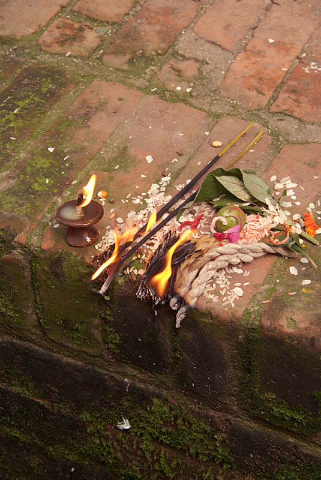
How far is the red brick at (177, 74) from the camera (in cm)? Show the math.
Opposite edges: (157, 74), (197, 74)
Actual size: about 23.0 cm
Apparent size = 197 - 157 = 40 px
Focal length: about 570 px
Distance = focal length * actual size / apparent size = 570 * 23.0 / 40 = 327.8 cm
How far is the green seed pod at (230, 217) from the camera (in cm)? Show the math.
Opposite edges: (215, 216), (246, 216)
Actual size: about 12.4 cm
Apparent size = 246 - 215 = 31 px
Distance = focal length * actual size / apparent size = 570 * 12.4 / 31 = 228.0 cm
